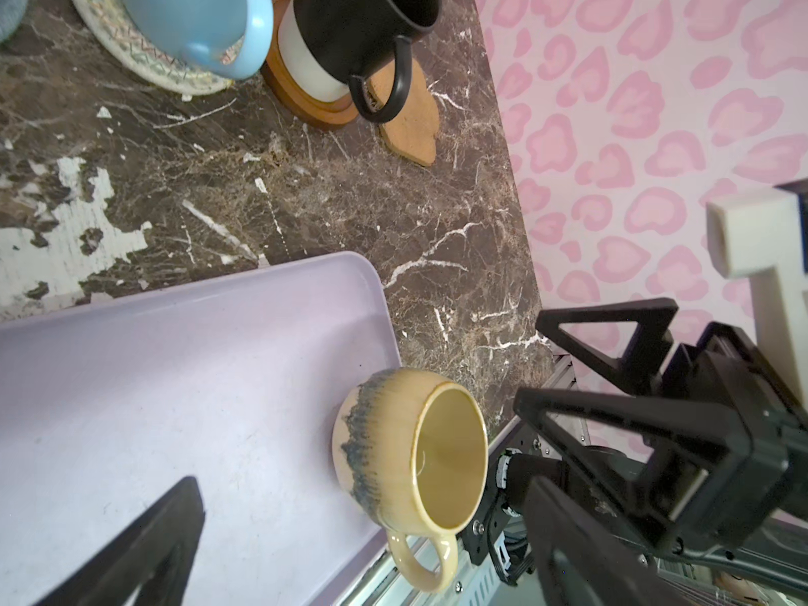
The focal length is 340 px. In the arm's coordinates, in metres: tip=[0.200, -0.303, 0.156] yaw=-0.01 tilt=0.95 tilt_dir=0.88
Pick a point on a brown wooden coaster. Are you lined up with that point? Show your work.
Brown wooden coaster: at (327, 116)
Spot straight below the gripper: (192, 440)
Gap right in the image: about 0.081 m
Gap up in the image: about 0.240 m
Image right, in the arm's axes = (cos(yaw), sin(yaw)) = (cos(-0.01), sin(-0.01)) = (1.000, -0.010)
Image up, in the arm's axes = (-sin(yaw), cos(yaw)) = (0.010, 1.000)
Move = gap right * image right + gap up * image up = 0.081 * (1.000, -0.010) + 0.240 * (0.010, 1.000) = (0.083, 0.239) m
Target = tip + move = (0.200, -0.303) + (0.083, 0.239) = (0.283, -0.064) m
Length of the move = sqrt(0.083^2 + 0.239^2) = 0.253 m
Lined up (within 0.02 m)? 0.253 >= 0.02, so no
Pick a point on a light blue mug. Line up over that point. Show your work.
Light blue mug: at (193, 28)
Spot straight below the gripper: (192, 440)
Gap right in the image: about -0.034 m
Gap up in the image: about 0.211 m
Image right, in the arm's axes = (cos(yaw), sin(yaw)) = (cos(-0.01), sin(-0.01)) = (1.000, -0.010)
Image up, in the arm's axes = (-sin(yaw), cos(yaw)) = (0.010, 1.000)
Move = gap right * image right + gap up * image up = -0.034 * (1.000, -0.010) + 0.211 * (0.010, 1.000) = (-0.032, 0.211) m
Target = tip + move = (0.200, -0.303) + (-0.032, 0.211) = (0.168, -0.092) m
Length of the move = sqrt((-0.032)^2 + 0.211^2) = 0.213 m
Lined up before the move (within 0.02 m)? 0.213 >= 0.02, so no
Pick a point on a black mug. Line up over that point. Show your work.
Black mug: at (358, 34)
Spot straight below the gripper: (192, 440)
Gap right in the image: about 0.056 m
Gap up in the image: about 0.244 m
Image right, in the arm's axes = (cos(yaw), sin(yaw)) = (cos(-0.01), sin(-0.01)) = (1.000, -0.010)
Image up, in the arm's axes = (-sin(yaw), cos(yaw)) = (0.010, 1.000)
Move = gap right * image right + gap up * image up = 0.056 * (1.000, -0.010) + 0.244 * (0.010, 1.000) = (0.058, 0.243) m
Target = tip + move = (0.200, -0.303) + (0.058, 0.243) = (0.258, -0.060) m
Length of the move = sqrt(0.058^2 + 0.243^2) = 0.250 m
Lined up before the move (within 0.02 m)? 0.250 >= 0.02, so no
